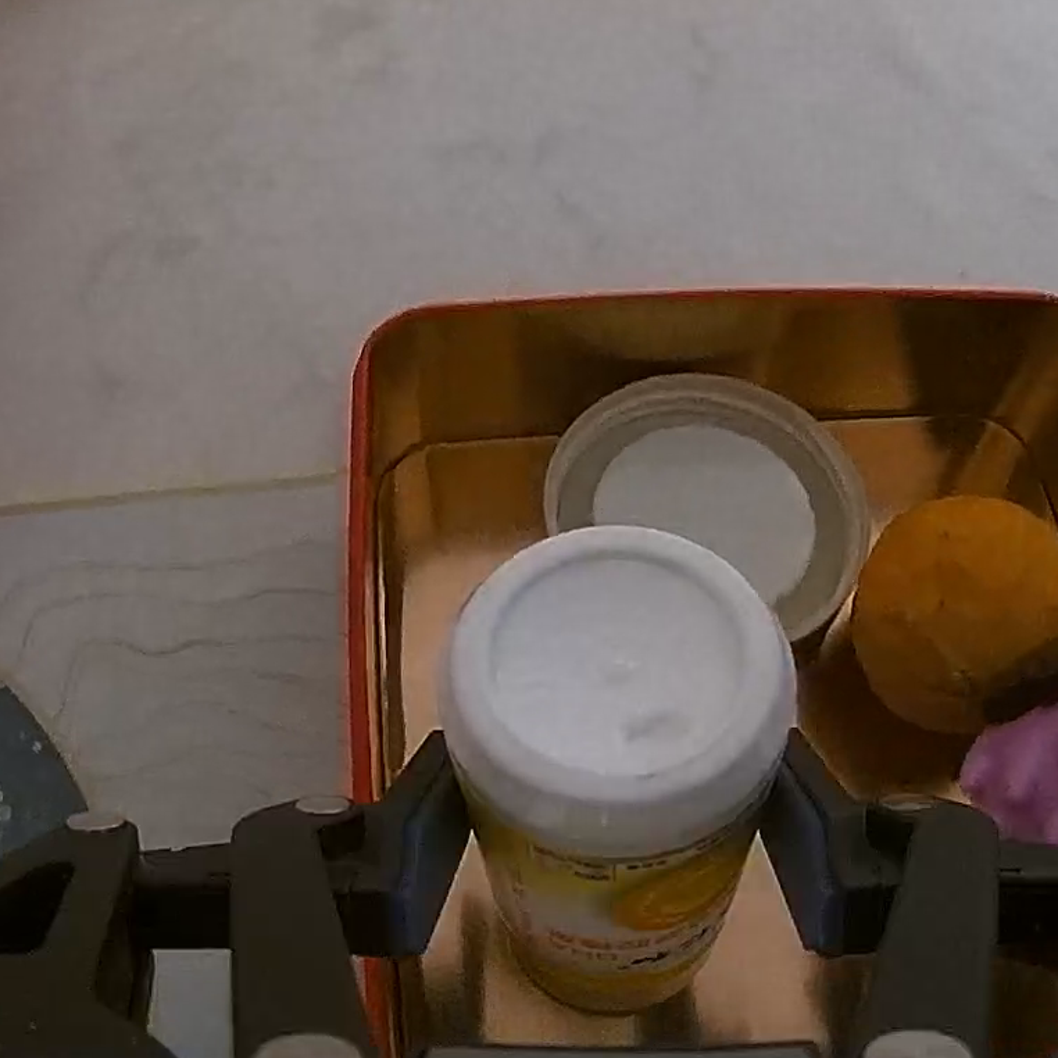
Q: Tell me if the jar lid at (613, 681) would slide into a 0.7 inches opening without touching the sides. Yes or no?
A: no
